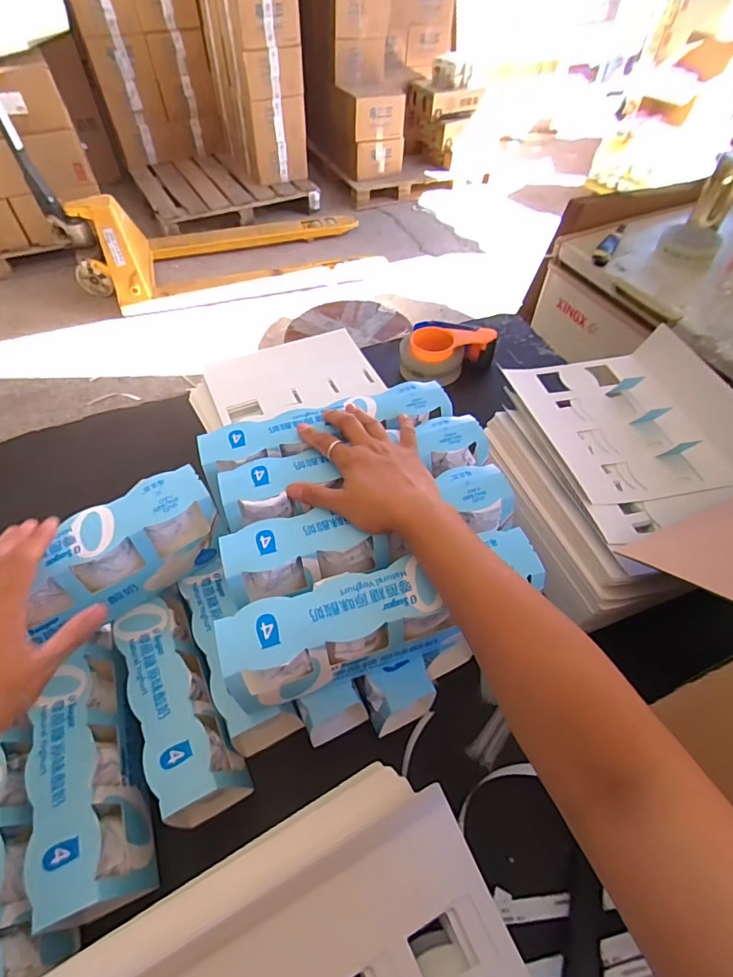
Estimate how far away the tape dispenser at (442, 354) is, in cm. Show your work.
Endpoints: (399, 351), (491, 359)
Actual size ≈ 16.5 cm
Size in pixels = √((491 − 399)² + (359 − 351)²) = 92 px
Focal length ≈ 480 px
Distance = focal length × actual size / size in pixels = 480 × 16.5 / 92 = 86.1 cm
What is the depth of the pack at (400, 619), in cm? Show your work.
Endpoints: (222, 669), (541, 562)
Actual size ≈ 30.1 cm
Size in pixels = √((541 − 222)² + (669 − 562)²) = 336 px
Distance = focal length × actual size / size in pixels = 480 × 30.1 / 336 = 43.0 cm
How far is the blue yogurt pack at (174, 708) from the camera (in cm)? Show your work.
Endpoints: (131, 609), (212, 819)
Actual size ≈ 22.0 cm
Size in pixels = √((212 − 131)² + (819 − 609)²) = 225 px
Distance = focal length × actual size / size in pixels = 480 × 22.0 / 225 = 46.9 cm
